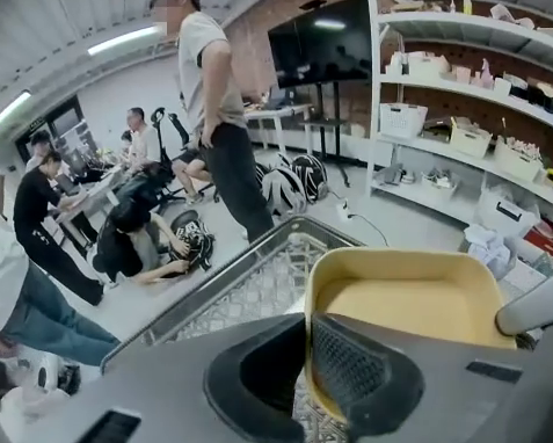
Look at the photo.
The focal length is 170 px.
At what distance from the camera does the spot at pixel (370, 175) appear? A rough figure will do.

~1.32 metres.

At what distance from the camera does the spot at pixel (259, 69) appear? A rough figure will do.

~2.38 metres.

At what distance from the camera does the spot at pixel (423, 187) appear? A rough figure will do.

~1.03 metres.

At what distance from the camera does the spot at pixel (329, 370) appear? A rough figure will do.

~0.07 metres.

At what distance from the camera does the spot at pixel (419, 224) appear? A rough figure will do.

~1.08 metres.

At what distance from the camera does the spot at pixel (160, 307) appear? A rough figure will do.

~1.07 metres.

